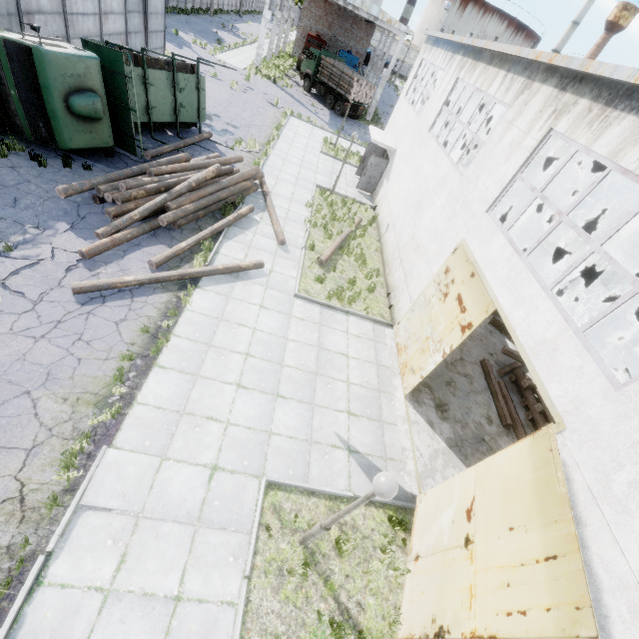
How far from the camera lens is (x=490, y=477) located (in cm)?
558

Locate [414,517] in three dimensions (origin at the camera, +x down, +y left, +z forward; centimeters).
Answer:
(442, -213, 712)

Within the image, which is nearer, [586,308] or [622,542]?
[622,542]

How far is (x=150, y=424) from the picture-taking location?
6.65m

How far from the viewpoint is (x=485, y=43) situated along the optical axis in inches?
409

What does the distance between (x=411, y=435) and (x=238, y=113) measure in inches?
923

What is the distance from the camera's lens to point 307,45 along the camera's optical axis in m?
44.9

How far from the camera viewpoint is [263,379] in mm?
8344

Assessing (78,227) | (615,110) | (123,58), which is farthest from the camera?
(123,58)

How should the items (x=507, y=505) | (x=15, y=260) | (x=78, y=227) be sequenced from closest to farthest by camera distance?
1. (x=507, y=505)
2. (x=15, y=260)
3. (x=78, y=227)

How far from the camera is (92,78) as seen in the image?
1066cm

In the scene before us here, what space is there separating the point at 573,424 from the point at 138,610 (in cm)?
710

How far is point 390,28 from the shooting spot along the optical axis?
3080 cm

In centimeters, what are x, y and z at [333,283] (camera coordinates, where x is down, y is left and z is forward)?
(-142, -56, 1242)

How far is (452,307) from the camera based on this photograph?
8.51 m

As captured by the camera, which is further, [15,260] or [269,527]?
[15,260]

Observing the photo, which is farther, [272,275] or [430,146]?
[430,146]

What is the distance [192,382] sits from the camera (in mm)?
7598

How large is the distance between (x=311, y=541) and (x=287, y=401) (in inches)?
121

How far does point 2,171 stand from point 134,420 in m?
9.92

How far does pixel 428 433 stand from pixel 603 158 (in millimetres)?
7159

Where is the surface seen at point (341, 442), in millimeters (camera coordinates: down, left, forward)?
(3056, -557, 7918)

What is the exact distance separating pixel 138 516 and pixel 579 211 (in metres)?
32.1
